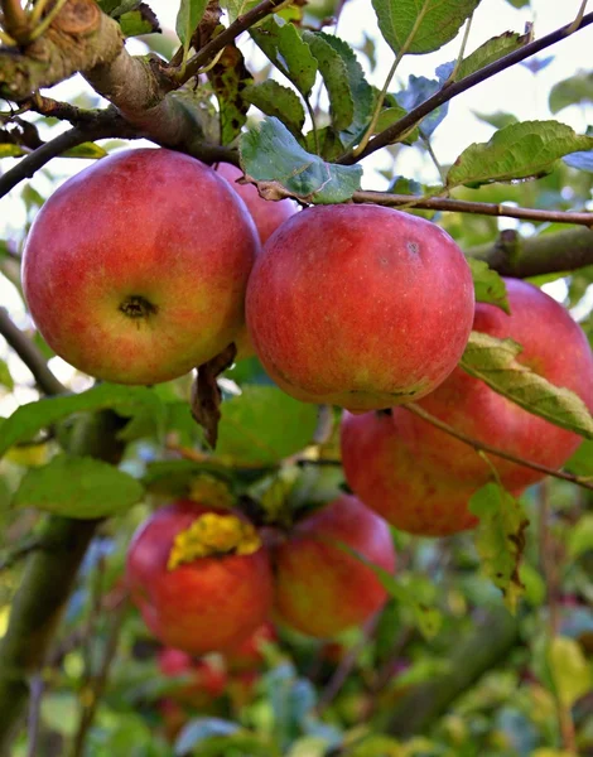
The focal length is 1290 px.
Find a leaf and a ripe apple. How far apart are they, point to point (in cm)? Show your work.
Leaf: at (500, 539), depth ≈ 52.4 cm
Ripe apple: at (139, 265), depth ≈ 43.8 cm
Offset across the image ≈ 17.1 cm
Depth offset = 52.4 - 43.8 = 8.6 cm
Distance = sqrt(offset across the image^2 + depth offset^2) = sqrt(17.1^2 + 8.6^2) = 19.1 cm
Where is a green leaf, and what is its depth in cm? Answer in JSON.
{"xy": [78, 488], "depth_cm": 55.6}
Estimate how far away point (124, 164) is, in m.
0.445
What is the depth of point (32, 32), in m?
0.346
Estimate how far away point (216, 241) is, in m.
0.445
